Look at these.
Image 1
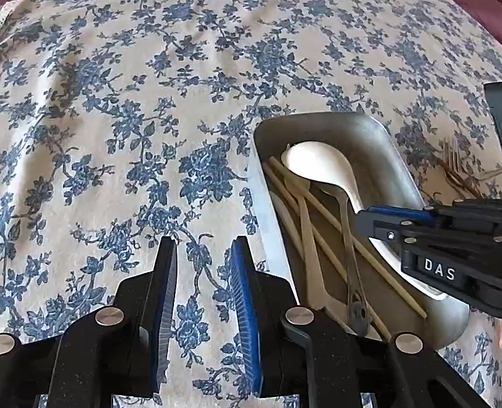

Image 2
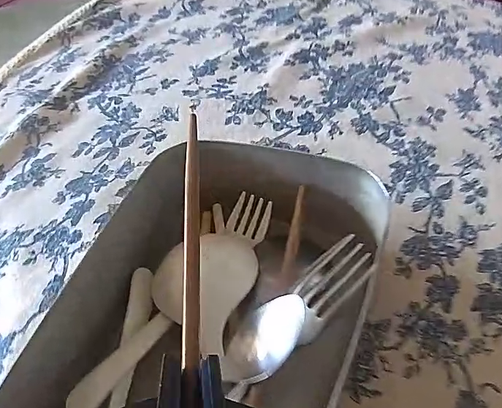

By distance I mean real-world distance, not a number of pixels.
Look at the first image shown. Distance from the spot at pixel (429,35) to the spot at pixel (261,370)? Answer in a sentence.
The distance from the spot at pixel (261,370) to the spot at pixel (429,35) is 25.4 inches.

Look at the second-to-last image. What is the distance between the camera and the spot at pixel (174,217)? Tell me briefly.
The depth of the spot at pixel (174,217) is 11.4 inches.

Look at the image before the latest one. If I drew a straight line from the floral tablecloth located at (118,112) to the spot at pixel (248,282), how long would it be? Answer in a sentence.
The actual distance between the floral tablecloth located at (118,112) and the spot at pixel (248,282) is close to 12.0 inches.

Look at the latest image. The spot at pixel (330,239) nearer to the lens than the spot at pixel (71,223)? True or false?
true

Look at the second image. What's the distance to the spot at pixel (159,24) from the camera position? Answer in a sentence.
Relative to the camera, the spot at pixel (159,24) sits at a depth of 20.0 inches.

